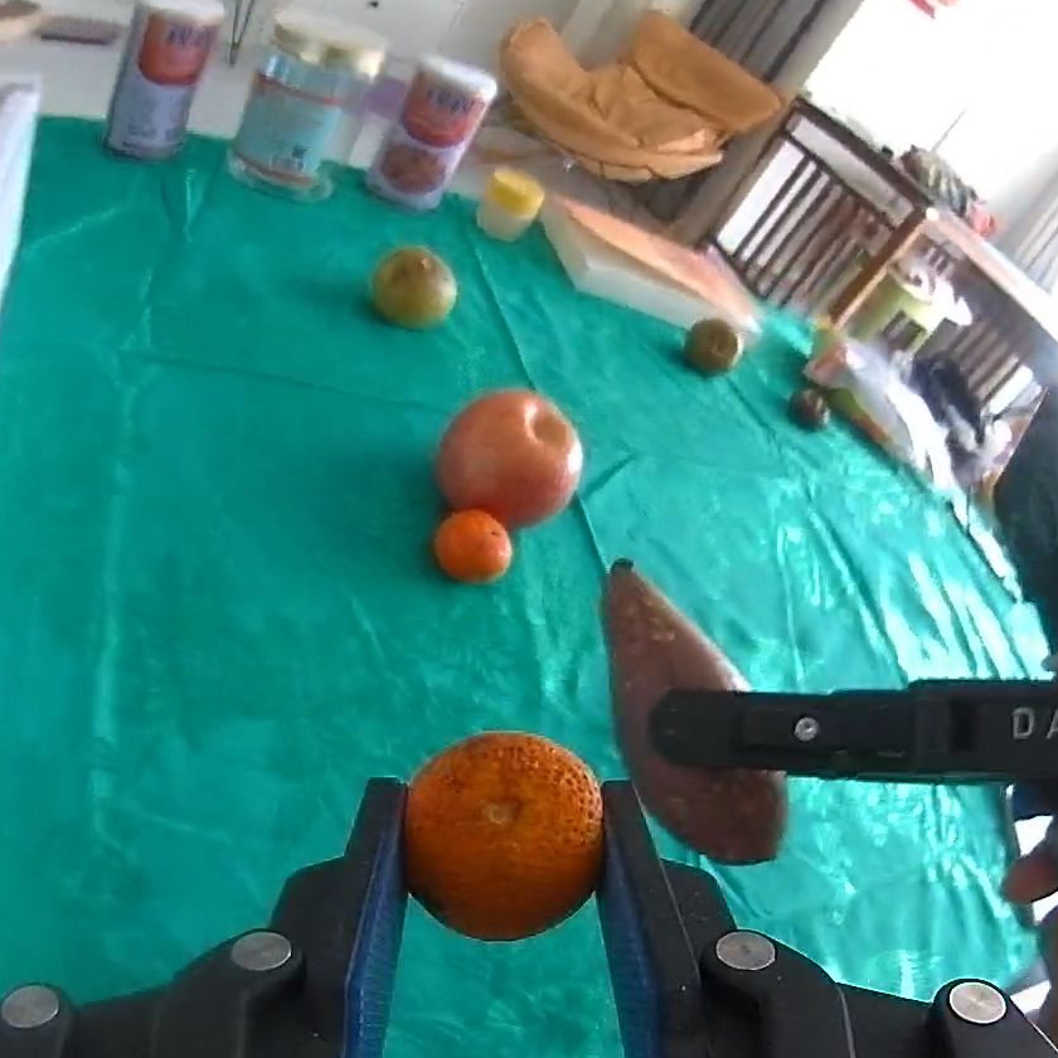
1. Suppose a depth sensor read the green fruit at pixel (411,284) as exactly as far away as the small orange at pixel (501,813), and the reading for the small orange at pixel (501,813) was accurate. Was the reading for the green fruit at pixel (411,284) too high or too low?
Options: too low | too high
too low
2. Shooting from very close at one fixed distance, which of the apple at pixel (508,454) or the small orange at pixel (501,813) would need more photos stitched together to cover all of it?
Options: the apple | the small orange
the apple
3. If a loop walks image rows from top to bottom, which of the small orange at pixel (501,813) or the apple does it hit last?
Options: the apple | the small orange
the small orange
